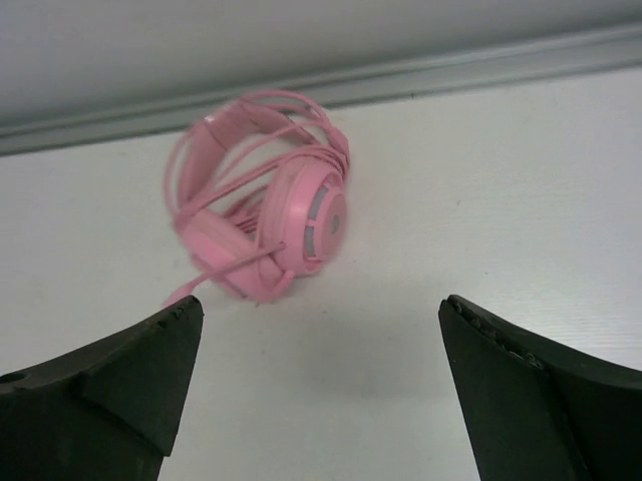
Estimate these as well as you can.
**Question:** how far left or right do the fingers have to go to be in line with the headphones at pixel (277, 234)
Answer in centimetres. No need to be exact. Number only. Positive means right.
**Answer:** -3

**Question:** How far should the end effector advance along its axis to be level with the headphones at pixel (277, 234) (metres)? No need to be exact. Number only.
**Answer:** 0.12

